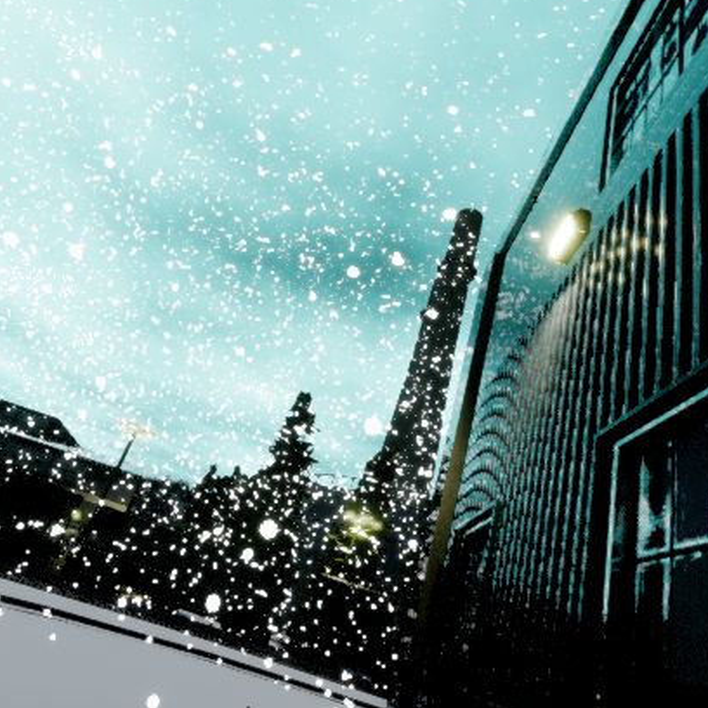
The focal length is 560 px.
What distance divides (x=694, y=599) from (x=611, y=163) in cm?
392

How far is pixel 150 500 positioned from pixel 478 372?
41.8 m

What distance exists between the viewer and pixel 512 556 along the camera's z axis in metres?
4.40

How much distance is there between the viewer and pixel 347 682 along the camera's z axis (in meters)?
29.6

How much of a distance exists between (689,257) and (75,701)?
10.4 meters

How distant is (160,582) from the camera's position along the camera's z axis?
31.5 meters

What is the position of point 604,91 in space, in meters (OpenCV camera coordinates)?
(2.61, -2.75, 5.75)

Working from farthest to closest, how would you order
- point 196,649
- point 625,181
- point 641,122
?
point 196,649
point 641,122
point 625,181

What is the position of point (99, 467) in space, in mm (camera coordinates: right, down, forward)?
(-18677, 8278, 40682)

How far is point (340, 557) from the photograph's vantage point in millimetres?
41424

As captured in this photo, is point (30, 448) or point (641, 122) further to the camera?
point (30, 448)

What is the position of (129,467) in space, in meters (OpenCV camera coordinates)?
(-18.50, 9.27, 45.63)

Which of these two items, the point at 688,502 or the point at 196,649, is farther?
the point at 196,649

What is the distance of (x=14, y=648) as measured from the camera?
36.9ft

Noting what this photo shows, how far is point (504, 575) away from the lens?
4480 millimetres

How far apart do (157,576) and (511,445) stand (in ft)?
103

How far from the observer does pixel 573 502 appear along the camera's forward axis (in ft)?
11.7

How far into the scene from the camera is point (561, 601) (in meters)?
3.32

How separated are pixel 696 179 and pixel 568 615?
8.38 feet

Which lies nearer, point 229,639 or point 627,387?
point 627,387

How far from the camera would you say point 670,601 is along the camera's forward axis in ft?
8.43

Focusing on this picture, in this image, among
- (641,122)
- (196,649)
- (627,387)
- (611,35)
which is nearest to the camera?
(627,387)

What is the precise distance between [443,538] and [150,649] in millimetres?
15583
